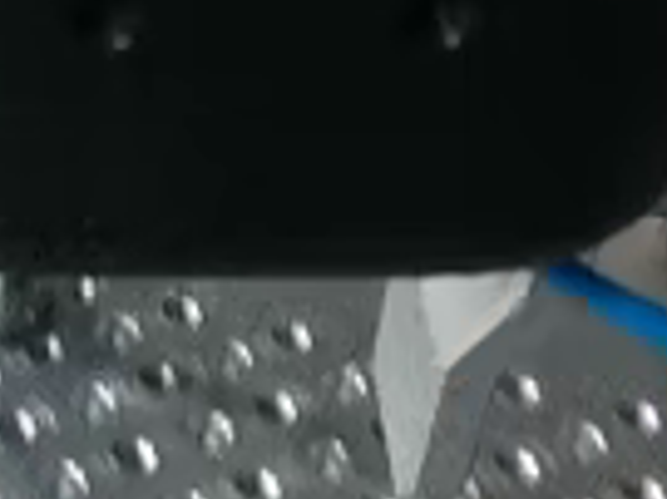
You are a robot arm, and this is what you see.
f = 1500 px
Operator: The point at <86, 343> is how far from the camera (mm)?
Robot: Maybe 256 mm.
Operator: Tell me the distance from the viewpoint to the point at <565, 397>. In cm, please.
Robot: Depth: 27.1 cm.
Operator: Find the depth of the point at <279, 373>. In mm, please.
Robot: Roughly 260 mm from the viewpoint.
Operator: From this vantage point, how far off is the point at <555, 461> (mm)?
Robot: Roughly 256 mm from the viewpoint.
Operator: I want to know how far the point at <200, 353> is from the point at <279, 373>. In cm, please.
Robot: It's about 1.4 cm.
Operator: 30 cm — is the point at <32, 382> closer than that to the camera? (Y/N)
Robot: Y.
